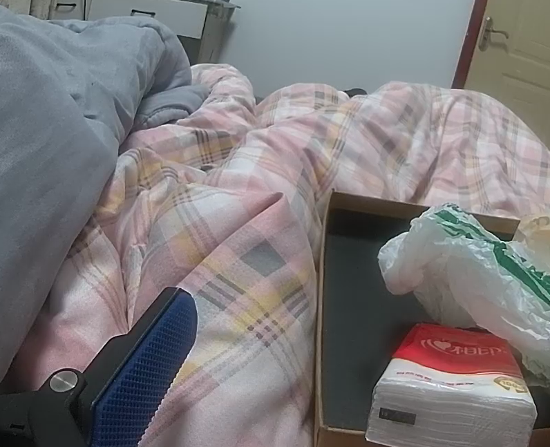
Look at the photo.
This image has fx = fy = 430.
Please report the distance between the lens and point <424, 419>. 0.115m or so.
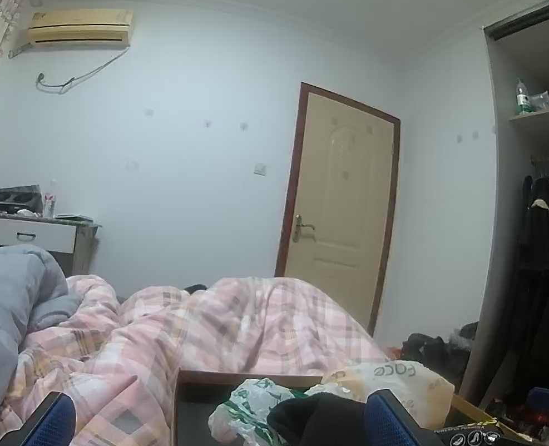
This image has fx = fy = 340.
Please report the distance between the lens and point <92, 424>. 0.144m or so.
